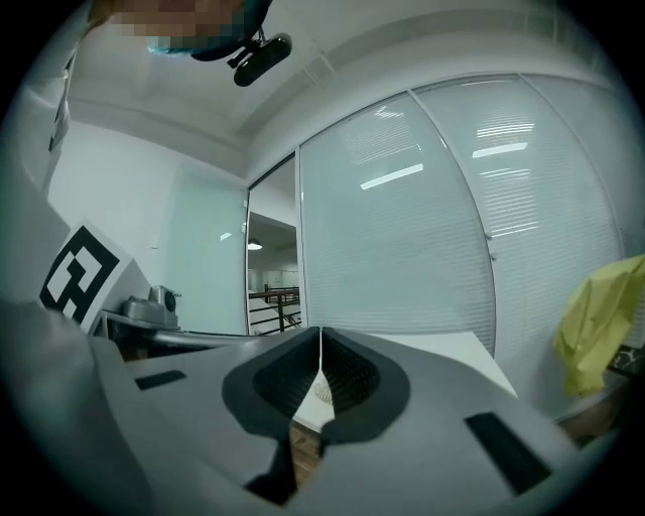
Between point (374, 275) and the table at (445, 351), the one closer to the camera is the table at (445, 351).
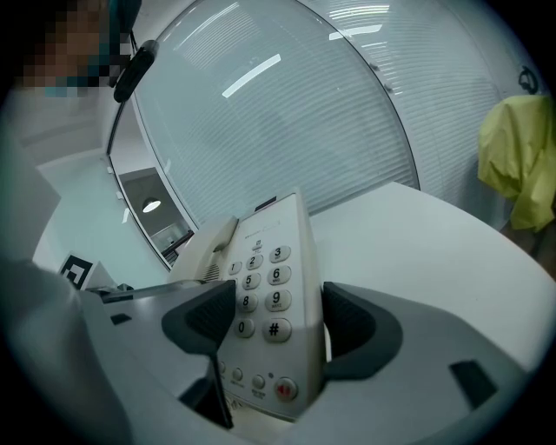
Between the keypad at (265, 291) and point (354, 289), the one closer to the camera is point (354, 289).
